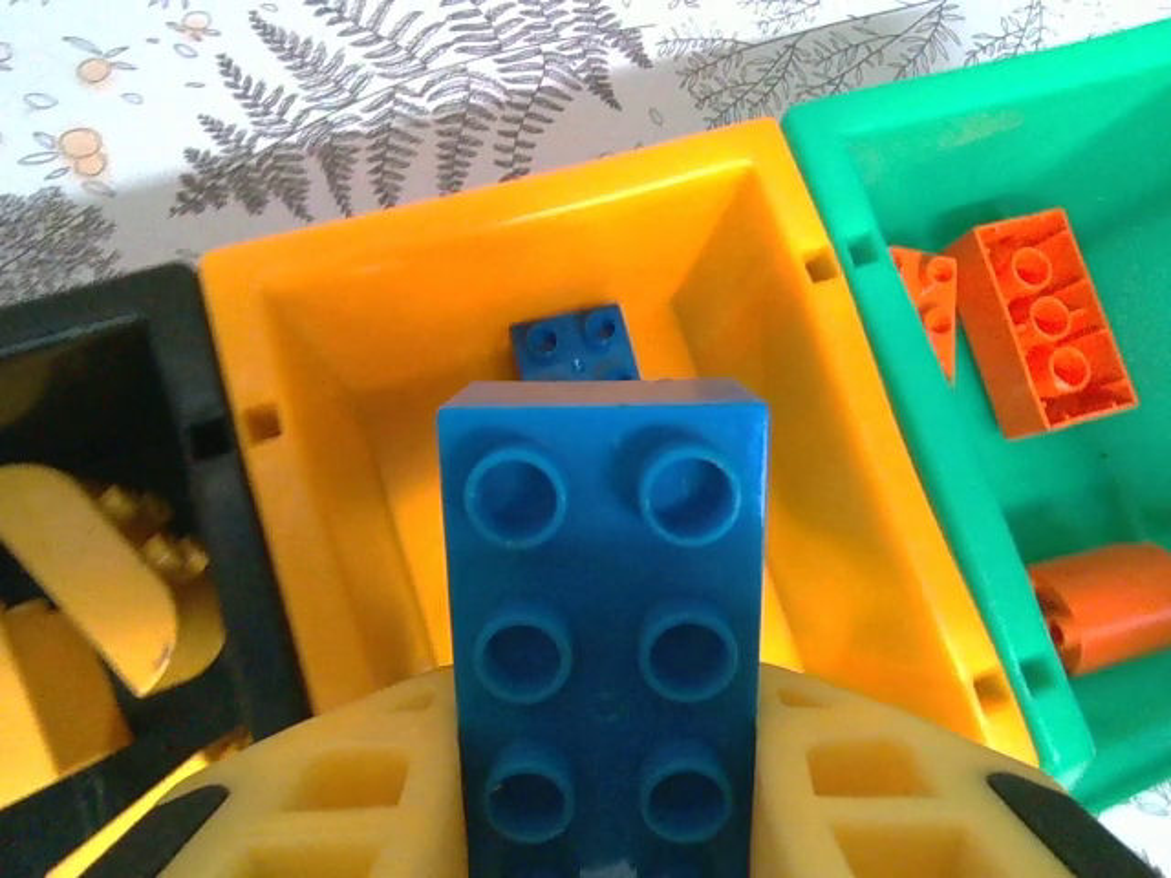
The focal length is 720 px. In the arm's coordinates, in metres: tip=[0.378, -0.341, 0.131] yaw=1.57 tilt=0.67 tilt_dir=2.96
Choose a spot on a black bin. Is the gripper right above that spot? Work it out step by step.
Black bin: pixel (183, 439)
Spot straight below the gripper: (605, 700)
Gap right in the picture ≈ -0.069 m
Gap up in the picture ≈ 0.041 m
Picture right, in the arm's axes = (cos(yaw), sin(yaw)) = (cos(1.57), sin(1.57)) = (0.001, 1.000)
Picture up, in the arm's axes = (-sin(yaw), cos(yaw)) = (-1.000, 0.001)
Move = gap right · picture right + gap up · picture up = -0.069 · (0.001, 1.000) + 0.041 · (-1.000, 0.001) = (-0.041, -0.069) m
New position = tip + move = (0.378, -0.341) + (-0.041, -0.069) = (0.337, -0.410) m
Distance to move = √((-0.041)² + (-0.069)²) = 0.080 m
Lined up (within 0.02 m)? 0.080 ≥ 0.02, so no
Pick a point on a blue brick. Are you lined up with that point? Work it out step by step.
Blue brick: pixel (602, 586)
Spot straight below the gripper: (605, 700)
Gap right in the picture ≈ -0.004 m
Gap up in the picture ≈ 0.015 m
Picture right, in the arm's axes = (cos(yaw), sin(yaw)) = (cos(1.57), sin(1.57)) = (0.001, 1.000)
Picture up, in the arm's axes = (-sin(yaw), cos(yaw)) = (-1.000, 0.001)
Move = gap right · picture right + gap up · picture up = -0.004 · (0.001, 1.000) + 0.015 · (-1.000, 0.001) = (-0.015, -0.004) m
New position = tip + move = (0.378, -0.341) + (-0.015, -0.004) = (0.363, -0.345) m
Distance to move = √((-0.015)² + (-0.004)²) = 0.016 m
Lined up (within 0.02 m)? 0.016 < 0.02, so yes
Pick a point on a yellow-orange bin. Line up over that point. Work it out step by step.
Yellow-orange bin: pixel (348, 348)
Spot straight below the gripper: (605, 700)
Gap right in the picture ≈ -0.049 m
Gap up in the picture ≈ 0.071 m
Picture right, in the arm's axes = (cos(yaw), sin(yaw)) = (cos(1.57), sin(1.57)) = (0.001, 1.000)
Picture up, in the arm's axes = (-sin(yaw), cos(yaw)) = (-1.000, 0.001)
Move = gap right · picture right + gap up · picture up = -0.049 · (0.001, 1.000) + 0.071 · (-1.000, 0.001) = (-0.071, -0.049) m
New position = tip + move = (0.378, -0.341) + (-0.071, -0.049) = (0.307, -0.390) m
Distance to move = √((-0.071)² + (-0.049)²) = 0.086 m
Lined up already (within 0.02 m)? 0.086 ≥ 0.02, so no
